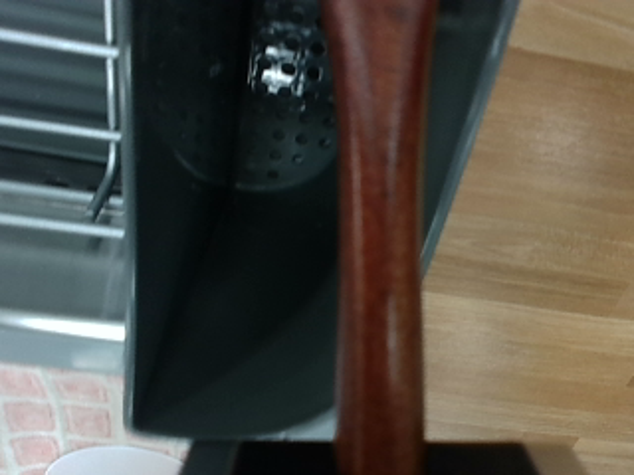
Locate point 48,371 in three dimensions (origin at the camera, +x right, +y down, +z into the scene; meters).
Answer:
(-0.098, 0.047, 0.215)

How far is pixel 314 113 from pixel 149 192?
0.335 ft

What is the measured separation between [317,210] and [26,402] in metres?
0.134

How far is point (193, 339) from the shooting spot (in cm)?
16.9

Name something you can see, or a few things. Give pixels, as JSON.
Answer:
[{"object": "wooden spoon", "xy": [381, 238]}]

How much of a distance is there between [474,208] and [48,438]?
21.3 centimetres

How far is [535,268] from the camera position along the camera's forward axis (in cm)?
31.9

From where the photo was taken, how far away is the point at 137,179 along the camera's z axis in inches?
4.17

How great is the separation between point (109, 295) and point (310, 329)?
6.3cm

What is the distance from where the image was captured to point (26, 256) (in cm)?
18.8

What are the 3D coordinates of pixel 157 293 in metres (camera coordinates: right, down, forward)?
(-0.039, 0.013, 0.138)

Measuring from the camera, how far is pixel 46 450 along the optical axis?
9.84 inches

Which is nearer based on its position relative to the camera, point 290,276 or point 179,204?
point 179,204

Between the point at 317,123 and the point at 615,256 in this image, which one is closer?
the point at 317,123

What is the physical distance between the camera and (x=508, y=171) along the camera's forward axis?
0.928 feet

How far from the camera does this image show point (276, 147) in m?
0.214

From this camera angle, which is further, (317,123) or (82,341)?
(317,123)

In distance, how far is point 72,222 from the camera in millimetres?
197
